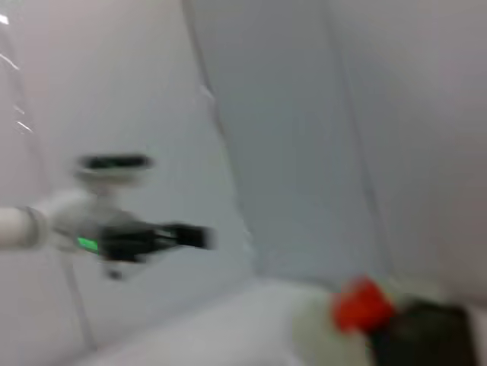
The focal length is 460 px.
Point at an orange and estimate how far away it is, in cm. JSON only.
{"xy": [361, 306], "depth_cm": 65.1}
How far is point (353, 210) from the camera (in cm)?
85.7
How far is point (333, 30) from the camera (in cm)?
80.0
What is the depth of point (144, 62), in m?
1.047
